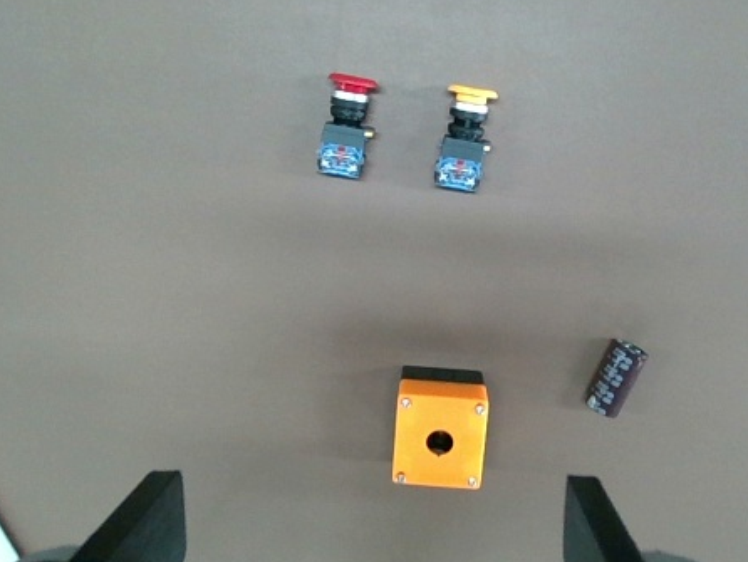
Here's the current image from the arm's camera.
the orange box @ x=443, y=403 breadth ... 7.1 centimetres
